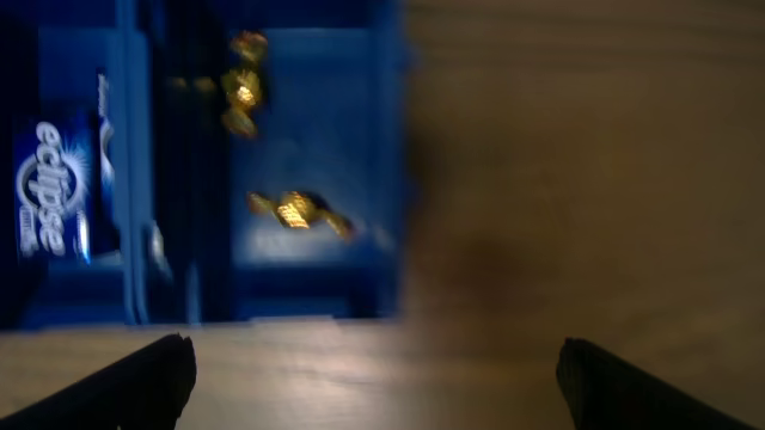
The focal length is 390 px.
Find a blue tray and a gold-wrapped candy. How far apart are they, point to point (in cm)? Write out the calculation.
Blue tray: at (256, 269), depth ~ 22.8 cm
Gold-wrapped candy: at (301, 209), depth ~ 22.0 cm
Gap in the image plane ~ 4.5 cm
Depth gap = 22.8 - 22.0 = 0.8 cm
Straight-line distance = sqrt(gap in the image plane**2 + depth gap**2) = sqrt(4.5**2 + 0.8**2) = 4.6 cm
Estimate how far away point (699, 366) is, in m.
0.251
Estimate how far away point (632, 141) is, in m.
0.246
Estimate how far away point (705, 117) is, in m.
0.250
